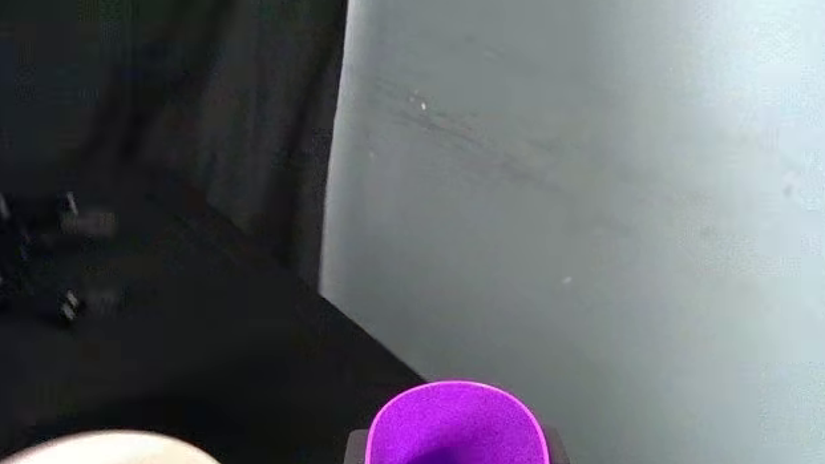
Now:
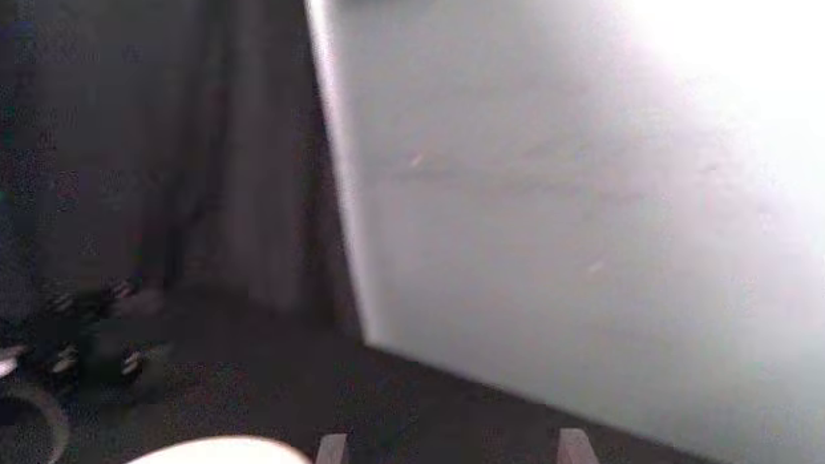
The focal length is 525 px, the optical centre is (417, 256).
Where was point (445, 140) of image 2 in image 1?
[461, 97]
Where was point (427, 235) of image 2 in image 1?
[410, 186]
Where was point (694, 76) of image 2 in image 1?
[733, 137]
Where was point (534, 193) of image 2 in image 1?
[532, 187]
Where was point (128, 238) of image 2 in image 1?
[90, 96]
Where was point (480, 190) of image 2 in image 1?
[479, 163]
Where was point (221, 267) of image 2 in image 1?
[187, 152]
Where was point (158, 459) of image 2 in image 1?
[84, 444]
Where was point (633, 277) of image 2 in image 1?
[597, 302]
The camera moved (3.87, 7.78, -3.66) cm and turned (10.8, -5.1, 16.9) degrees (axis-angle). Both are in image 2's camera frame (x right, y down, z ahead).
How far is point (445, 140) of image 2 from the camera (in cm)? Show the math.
Same point in image 1: (461, 97)
Lens distortion: small
Without the rotation = (461, 97) rotated by (-10.8, 5.1, -16.9) degrees = (473, 186)
Disparity in y = 186 - 140 = 46 px
Pixels from centre = 186 - 256 = -70 px
Depth = (focal length × move down - pixels from centre × move ahead) / disparity = (525 × 7.78 - (-70) × (-3.66)) / 46 = (4084.5 - 256.2) / 46 = 3828.3 / 46 = 83.2 cm
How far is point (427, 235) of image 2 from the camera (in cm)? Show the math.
Same point in image 1: (410, 186)
Lens distortion: small
Without the rotation = (410, 186) rotated by (-10.8, 5.1, -16.9) degrees = (451, 282)
Disparity in y = 282 - 235 = 47 px
Pixels from centre = 282 - 256 = 26 px
Depth = (focal length × move down - pixels from centre × move ahead) / disparity = (525 × 7.78 - 26 × (-3.66)) / 47 = (4084.5 - (-95.16)) / 47 = 4179.66 / 47 = 88.9 cm
